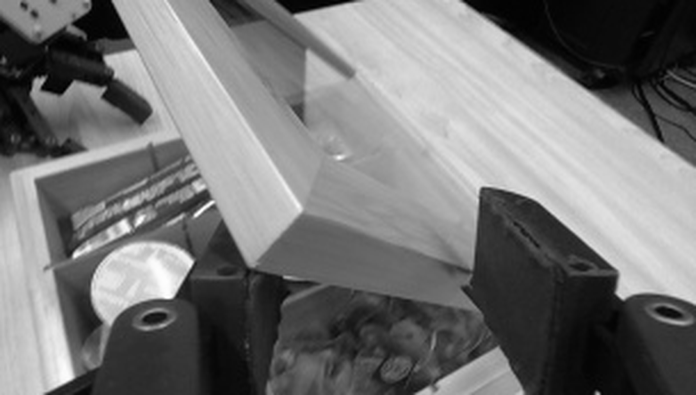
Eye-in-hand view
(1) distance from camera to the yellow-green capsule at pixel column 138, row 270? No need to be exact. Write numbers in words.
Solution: twenty-five centimetres
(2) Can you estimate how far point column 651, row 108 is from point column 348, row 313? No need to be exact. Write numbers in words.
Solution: one hundred seventy centimetres
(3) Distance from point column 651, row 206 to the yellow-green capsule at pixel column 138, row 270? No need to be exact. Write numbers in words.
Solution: forty centimetres
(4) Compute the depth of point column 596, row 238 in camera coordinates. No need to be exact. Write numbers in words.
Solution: thirty-nine centimetres
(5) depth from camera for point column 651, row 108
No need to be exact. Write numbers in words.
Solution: one hundred sixty-two centimetres
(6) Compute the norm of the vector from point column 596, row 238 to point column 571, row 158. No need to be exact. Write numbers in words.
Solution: nine centimetres
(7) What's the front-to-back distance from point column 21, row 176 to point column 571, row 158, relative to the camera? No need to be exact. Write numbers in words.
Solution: sixteen centimetres
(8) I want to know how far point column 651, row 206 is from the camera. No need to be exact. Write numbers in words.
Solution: forty-two centimetres
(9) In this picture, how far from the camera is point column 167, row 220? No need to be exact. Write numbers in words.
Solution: twenty-nine centimetres
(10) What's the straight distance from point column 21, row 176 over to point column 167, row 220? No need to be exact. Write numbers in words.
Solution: nine centimetres
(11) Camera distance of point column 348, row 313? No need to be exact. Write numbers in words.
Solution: twenty-seven centimetres
